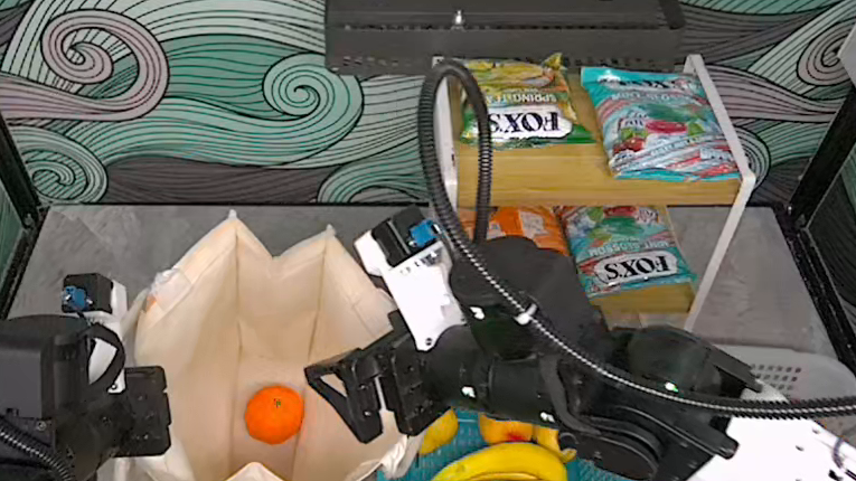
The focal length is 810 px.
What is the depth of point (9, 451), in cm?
51.5
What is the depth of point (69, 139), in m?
1.181
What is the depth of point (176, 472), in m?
0.699
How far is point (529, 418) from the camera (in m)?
0.507
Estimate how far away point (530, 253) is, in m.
0.469
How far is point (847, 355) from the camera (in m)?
1.126
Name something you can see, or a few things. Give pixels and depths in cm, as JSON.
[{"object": "teal red candy bag", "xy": [662, 128], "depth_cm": 79.0}]
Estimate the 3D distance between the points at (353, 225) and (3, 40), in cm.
56.0
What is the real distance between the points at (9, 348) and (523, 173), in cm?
49.8
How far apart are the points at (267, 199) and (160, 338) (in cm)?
49.9
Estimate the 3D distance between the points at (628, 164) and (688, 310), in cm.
22.4
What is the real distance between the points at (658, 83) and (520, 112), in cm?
16.4
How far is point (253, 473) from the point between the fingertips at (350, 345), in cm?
13.2
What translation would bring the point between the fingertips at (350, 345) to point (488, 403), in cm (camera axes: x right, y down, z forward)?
9.3, 2.7, -12.4
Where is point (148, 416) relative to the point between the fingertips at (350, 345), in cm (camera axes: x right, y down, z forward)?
-15.8, 5.5, -1.2
